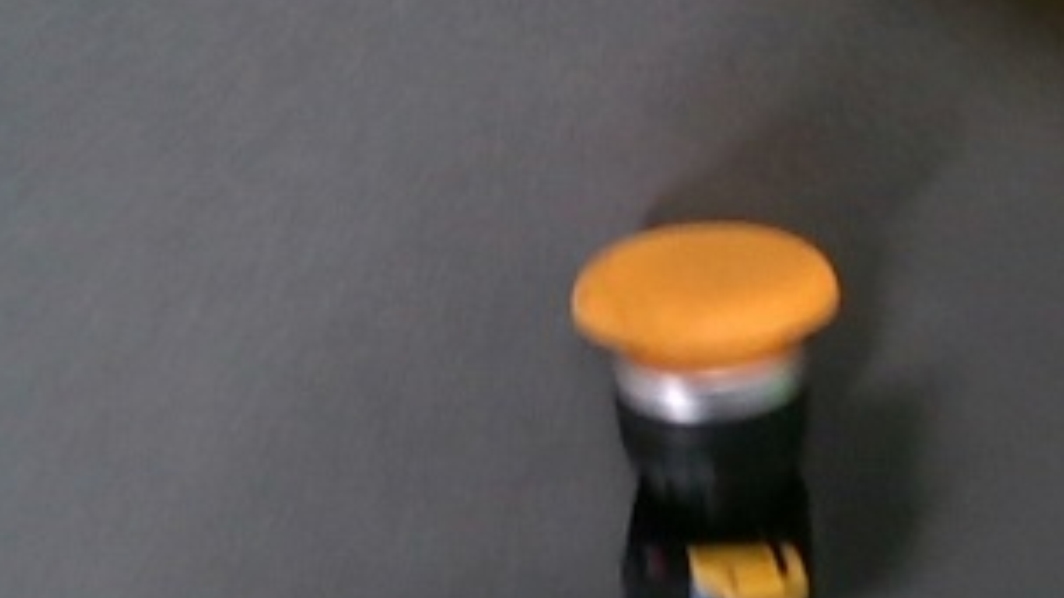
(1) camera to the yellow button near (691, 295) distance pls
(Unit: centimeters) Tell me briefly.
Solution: Measured from the camera, the yellow button near (691, 295) is 18.8 cm away.
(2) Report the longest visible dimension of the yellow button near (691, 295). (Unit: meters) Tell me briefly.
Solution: The physical length of the yellow button near (691, 295) comes to roughly 0.037 m.
